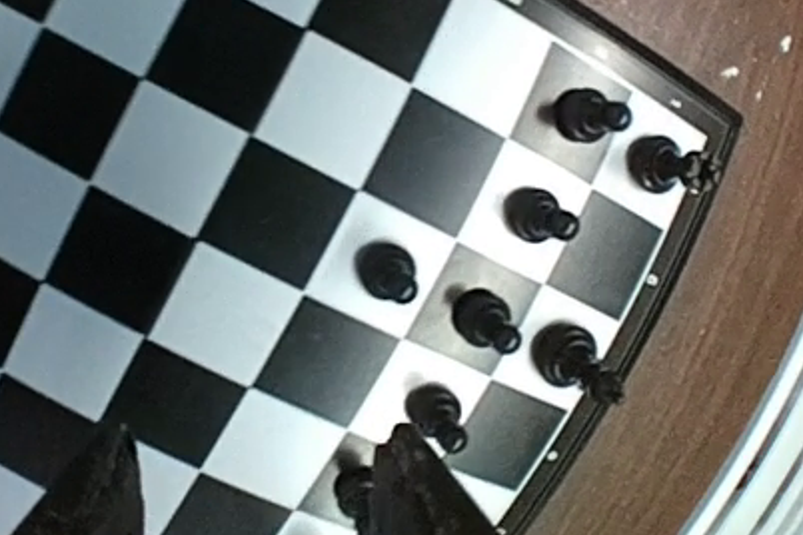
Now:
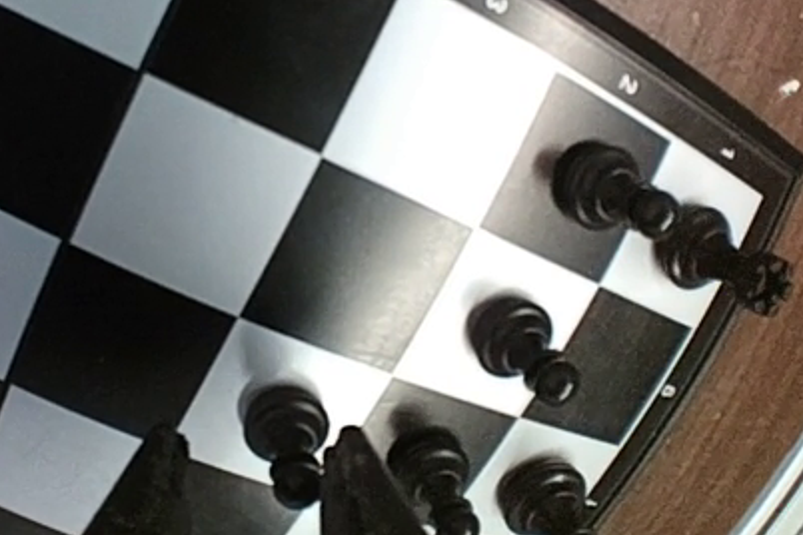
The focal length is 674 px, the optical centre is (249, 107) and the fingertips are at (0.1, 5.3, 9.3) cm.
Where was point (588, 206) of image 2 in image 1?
[578, 124]
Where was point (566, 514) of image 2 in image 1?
[583, 359]
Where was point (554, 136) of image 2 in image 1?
[554, 84]
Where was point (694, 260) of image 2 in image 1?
[655, 169]
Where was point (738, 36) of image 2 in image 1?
[685, 34]
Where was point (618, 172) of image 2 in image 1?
[593, 99]
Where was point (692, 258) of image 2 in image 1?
[653, 168]
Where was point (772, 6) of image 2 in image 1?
[711, 15]
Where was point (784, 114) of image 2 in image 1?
[727, 91]
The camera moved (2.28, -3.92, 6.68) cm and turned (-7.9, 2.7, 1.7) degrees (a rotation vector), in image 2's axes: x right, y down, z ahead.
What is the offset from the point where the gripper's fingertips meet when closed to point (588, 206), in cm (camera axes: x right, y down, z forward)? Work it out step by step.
Same point in image 1: (578, 124)
Lens distortion: large, but it mostly cancels out here
Without the rotation = (578, 124) rotated by (7.9, -2.7, -1.7) degrees = (541, 22)
Shift in y = 22 - 206 = -184 px
Pixels from centre = 22 - 107 = -85 px
Depth = (focal length · move down - pixels from centre · move ahead) / shift = (674 · (-3.92) - (-85) · 6.68) / (-184) = (-2642.08 - (-567.8)) / (-184) = -2074.28 / (-184) = 11.3 cm
Right of the camera ≈ 6.3 cm
Down from the camera ≈ 1.8 cm
Offset = (right, down, depth) - fingertips = (6.3, 1.8, 11.3) - (0.1, 5.3, 9.3) = (6.2, -3.5, 2.0) cm
Between the fingers? no
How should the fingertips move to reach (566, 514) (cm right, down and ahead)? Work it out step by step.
Same point in image 1: (583, 359)
Lens distortion: too large to triangulate
Depth ≈ 11.0 cm
Right of the camera ≈ 6.5 cm
Down from the camera ≈ 8.3 cm
Offset = (right, down, depth) - fingertips = (6.5, 8.3, 11.0) - (0.1, 5.3, 9.3) = (6.4, 3.0, 1.7) cm
Between the fingers? no
